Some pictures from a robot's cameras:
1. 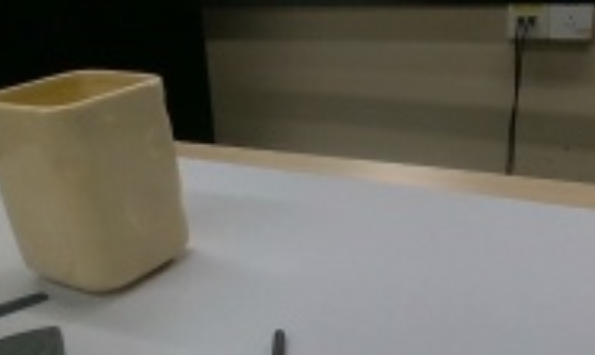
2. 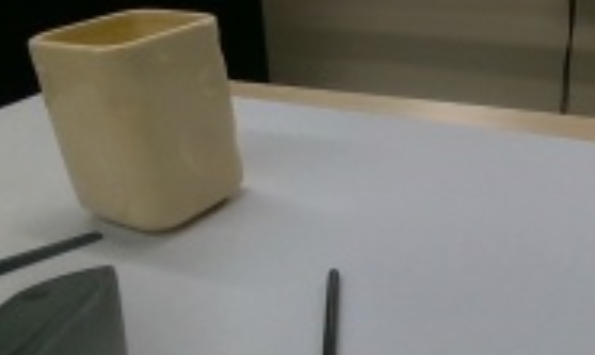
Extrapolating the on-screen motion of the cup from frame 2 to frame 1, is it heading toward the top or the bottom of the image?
The bottom

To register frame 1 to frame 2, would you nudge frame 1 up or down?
Up

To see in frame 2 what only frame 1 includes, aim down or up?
Up

